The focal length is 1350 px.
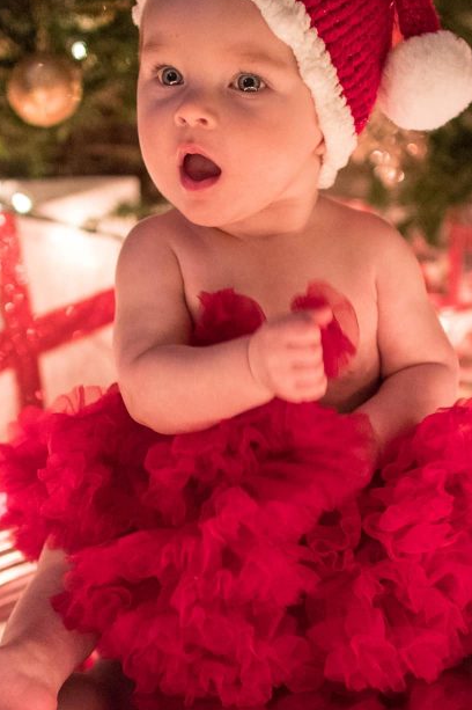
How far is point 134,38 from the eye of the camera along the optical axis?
55.2 inches

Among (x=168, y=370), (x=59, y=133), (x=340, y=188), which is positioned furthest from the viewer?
(x=340, y=188)

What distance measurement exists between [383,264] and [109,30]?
60 centimetres

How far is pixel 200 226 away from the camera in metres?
0.92

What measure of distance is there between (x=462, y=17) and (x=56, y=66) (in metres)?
0.43

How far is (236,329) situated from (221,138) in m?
0.12

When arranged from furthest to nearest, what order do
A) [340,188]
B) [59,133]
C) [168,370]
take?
[340,188], [59,133], [168,370]

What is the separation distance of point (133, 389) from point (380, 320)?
19 centimetres

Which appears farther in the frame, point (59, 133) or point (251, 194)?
point (59, 133)

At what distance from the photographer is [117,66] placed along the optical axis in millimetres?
1446

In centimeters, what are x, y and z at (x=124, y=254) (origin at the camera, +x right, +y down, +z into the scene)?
(-7, -7, 91)

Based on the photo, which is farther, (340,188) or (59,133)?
(340,188)

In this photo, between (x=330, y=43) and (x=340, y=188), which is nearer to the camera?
(x=330, y=43)

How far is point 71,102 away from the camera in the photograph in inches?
55.1

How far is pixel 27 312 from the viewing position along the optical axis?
1.51m

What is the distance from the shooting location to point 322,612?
85 centimetres

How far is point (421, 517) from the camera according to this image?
83cm

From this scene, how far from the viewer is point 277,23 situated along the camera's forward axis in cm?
83

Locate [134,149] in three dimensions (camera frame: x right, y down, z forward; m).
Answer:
(-0.13, -0.27, 1.81)

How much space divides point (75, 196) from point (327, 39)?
0.80 m

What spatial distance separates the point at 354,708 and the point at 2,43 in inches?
34.2

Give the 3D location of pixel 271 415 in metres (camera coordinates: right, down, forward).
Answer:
(0.02, 0.04, 0.83)

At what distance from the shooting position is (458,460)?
85cm
